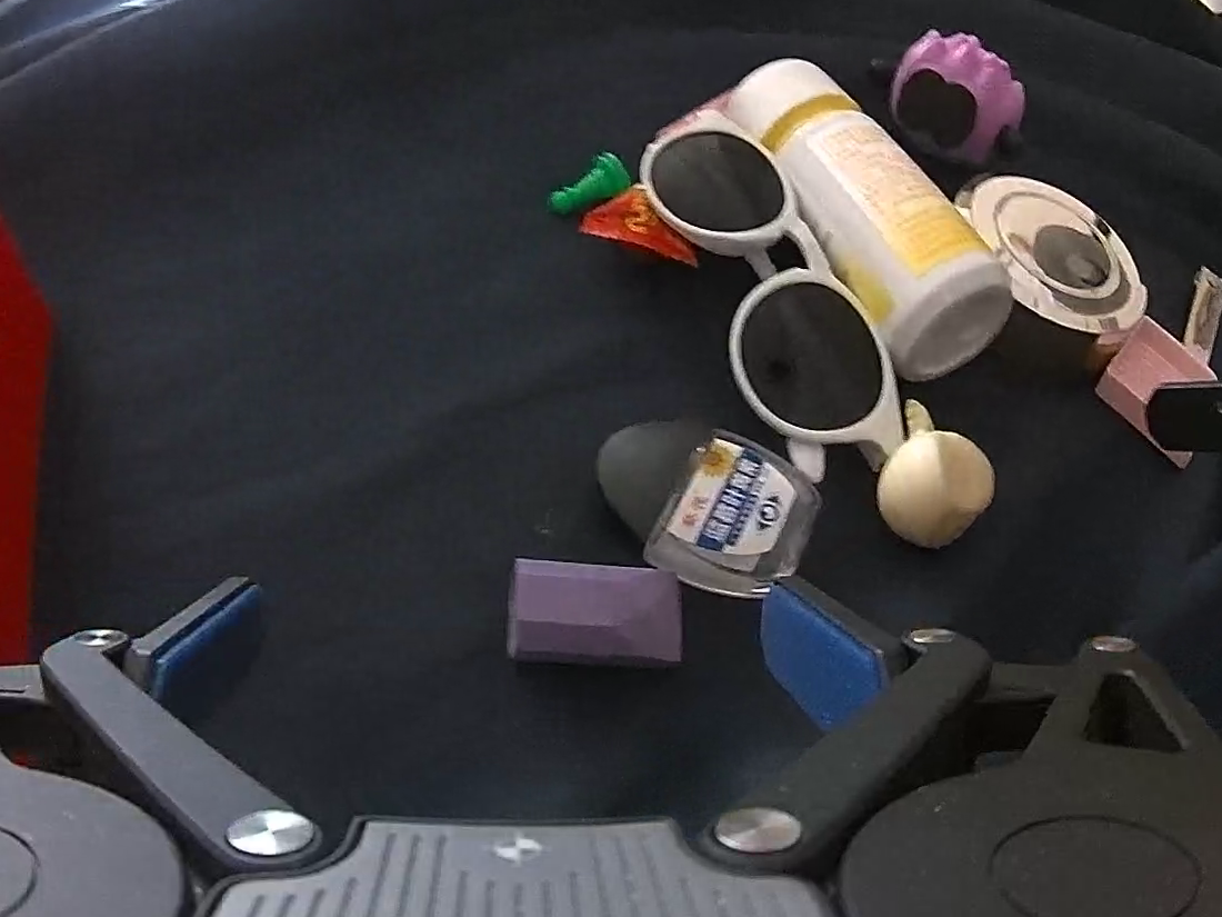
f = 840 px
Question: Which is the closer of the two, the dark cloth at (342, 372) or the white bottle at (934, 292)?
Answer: The white bottle.

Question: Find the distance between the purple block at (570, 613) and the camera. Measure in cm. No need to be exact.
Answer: ~17 centimetres.

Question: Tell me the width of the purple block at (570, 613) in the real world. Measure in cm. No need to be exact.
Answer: ~2 centimetres.

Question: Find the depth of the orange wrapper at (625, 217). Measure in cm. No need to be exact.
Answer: ~23 centimetres.

